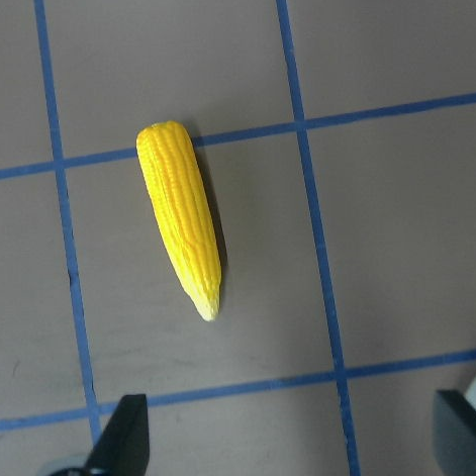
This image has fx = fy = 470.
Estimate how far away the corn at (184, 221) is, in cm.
42.8
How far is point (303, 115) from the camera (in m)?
0.46
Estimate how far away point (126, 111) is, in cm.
46.2
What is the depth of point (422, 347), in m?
0.44
